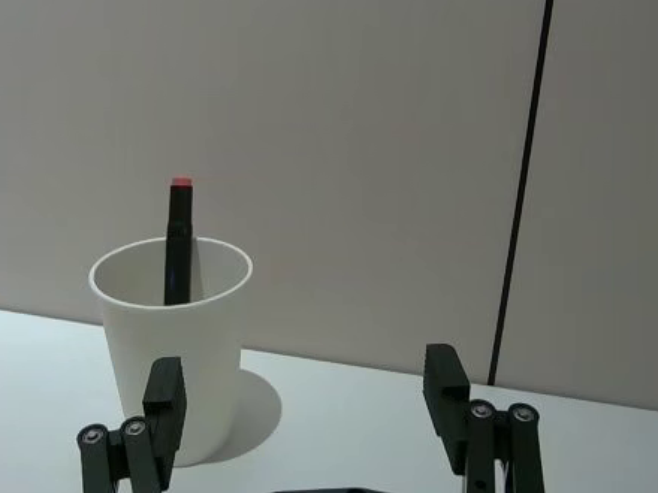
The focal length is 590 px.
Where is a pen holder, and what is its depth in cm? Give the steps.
Location: (199, 329)
Opposite edges: (108, 341), (238, 357)
Size in the image = √((238 − 108)² + (357 − 341)²) = 131 px
Actual size ≈ 7.0 cm
Depth = focal length × actual size ÷ size in the image = 590 × 7.0 ÷ 131 = 31.5 cm
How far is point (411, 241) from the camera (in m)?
0.38
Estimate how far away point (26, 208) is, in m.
0.45
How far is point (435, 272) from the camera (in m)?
0.39
